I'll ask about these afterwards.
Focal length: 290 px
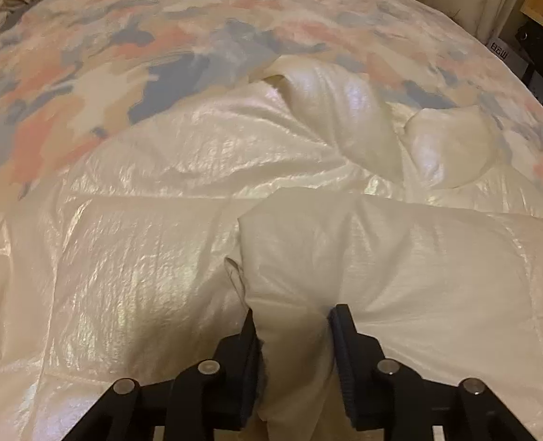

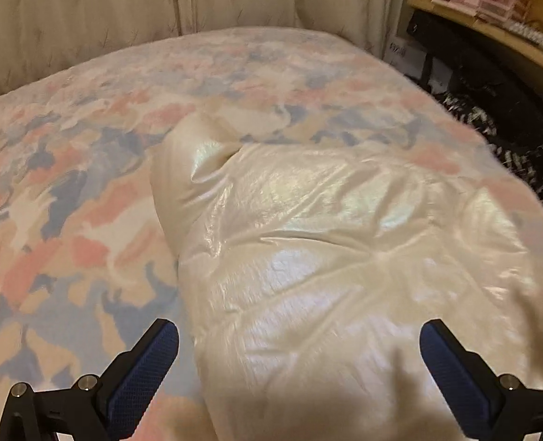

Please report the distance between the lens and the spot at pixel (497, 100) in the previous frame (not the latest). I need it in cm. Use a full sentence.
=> From where the picture was taken, the spot at pixel (497, 100) in the previous frame (not the latest) is about 42.2 cm away.
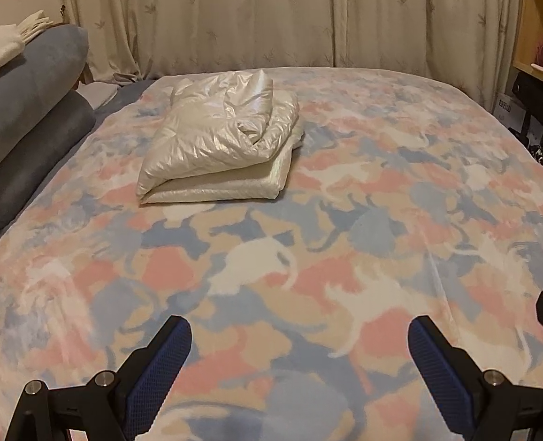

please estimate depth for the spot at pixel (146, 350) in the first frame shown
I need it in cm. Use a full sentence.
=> The spot at pixel (146, 350) in the first frame shown has a depth from the camera of 12.3 cm.
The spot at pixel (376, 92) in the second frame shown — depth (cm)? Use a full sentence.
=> The spot at pixel (376, 92) in the second frame shown is at a depth of 67.4 cm.
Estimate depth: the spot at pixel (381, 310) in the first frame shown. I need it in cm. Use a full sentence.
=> The spot at pixel (381, 310) in the first frame shown lies at roughly 13.7 cm from the camera.
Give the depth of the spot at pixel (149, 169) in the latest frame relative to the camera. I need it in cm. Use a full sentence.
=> The camera sees the spot at pixel (149, 169) in the latest frame at a depth of 55.9 cm.
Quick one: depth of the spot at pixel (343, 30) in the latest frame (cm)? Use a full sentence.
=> The distance from the camera to the spot at pixel (343, 30) in the latest frame comes out to 139.7 cm.
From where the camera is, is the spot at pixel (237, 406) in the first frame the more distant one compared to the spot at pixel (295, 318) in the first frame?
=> Nope.
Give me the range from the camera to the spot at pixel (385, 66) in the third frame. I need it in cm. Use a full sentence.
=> The camera sees the spot at pixel (385, 66) in the third frame at a depth of 148.1 cm.
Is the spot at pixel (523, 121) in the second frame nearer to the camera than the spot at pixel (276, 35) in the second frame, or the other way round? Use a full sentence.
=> Of the spot at pixel (276, 35) in the second frame and the spot at pixel (523, 121) in the second frame, the one in front from the camera's view is the spot at pixel (523, 121) in the second frame.
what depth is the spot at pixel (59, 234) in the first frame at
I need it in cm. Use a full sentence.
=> The spot at pixel (59, 234) in the first frame has a depth from the camera of 14.6 cm.
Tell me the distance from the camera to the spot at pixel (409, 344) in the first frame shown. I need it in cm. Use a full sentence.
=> As far as I can tell, the spot at pixel (409, 344) in the first frame shown is 12.6 cm from the camera.
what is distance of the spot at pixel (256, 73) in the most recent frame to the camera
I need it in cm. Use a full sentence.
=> As far as I can tell, the spot at pixel (256, 73) in the most recent frame is 64.8 cm from the camera.
